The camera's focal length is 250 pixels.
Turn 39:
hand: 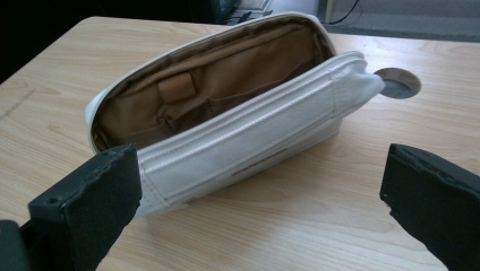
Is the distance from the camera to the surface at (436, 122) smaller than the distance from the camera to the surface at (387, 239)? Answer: No.
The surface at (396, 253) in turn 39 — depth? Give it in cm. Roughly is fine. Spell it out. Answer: Eighteen centimetres.
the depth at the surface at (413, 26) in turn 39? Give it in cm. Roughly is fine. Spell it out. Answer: One hundred twenty-eight centimetres.
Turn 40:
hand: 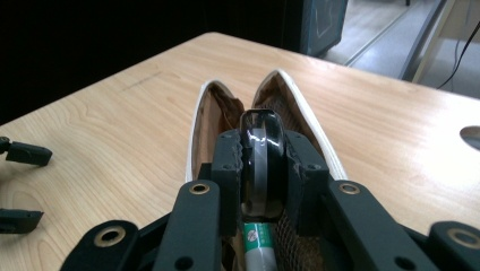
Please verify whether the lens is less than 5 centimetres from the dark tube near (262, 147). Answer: No.
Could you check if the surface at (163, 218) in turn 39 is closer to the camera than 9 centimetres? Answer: No.
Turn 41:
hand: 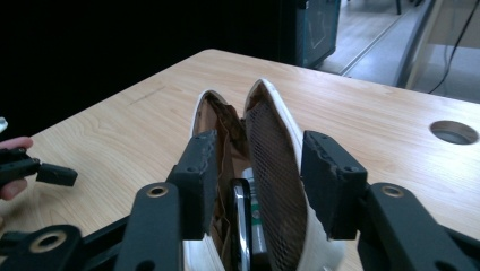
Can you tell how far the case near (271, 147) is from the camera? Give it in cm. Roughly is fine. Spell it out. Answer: Twenty-three centimetres.
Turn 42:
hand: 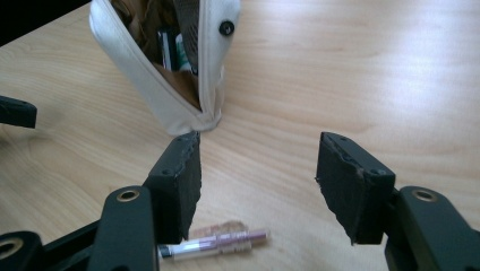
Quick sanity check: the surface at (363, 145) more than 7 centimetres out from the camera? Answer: Yes.
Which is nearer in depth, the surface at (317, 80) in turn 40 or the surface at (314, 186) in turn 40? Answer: The surface at (314, 186) in turn 40.
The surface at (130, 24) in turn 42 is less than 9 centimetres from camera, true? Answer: No.
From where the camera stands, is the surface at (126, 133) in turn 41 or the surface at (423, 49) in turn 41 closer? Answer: The surface at (126, 133) in turn 41.
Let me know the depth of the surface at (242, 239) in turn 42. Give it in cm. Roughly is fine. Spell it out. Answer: Thirteen centimetres.
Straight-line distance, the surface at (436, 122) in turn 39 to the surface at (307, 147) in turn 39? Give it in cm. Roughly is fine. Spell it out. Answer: Thirteen centimetres.
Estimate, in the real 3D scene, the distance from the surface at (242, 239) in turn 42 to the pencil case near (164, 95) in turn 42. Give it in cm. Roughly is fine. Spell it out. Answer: Eleven centimetres.
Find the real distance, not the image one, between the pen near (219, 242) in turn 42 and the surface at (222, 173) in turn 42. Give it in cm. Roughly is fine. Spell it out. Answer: Five centimetres.
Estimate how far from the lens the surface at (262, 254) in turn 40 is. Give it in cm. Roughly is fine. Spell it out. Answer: Eighteen centimetres.
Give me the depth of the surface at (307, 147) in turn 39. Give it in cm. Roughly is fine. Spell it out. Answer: Twenty-four centimetres.
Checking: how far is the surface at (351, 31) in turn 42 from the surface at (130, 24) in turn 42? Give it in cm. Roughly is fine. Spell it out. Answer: Twenty-three centimetres.
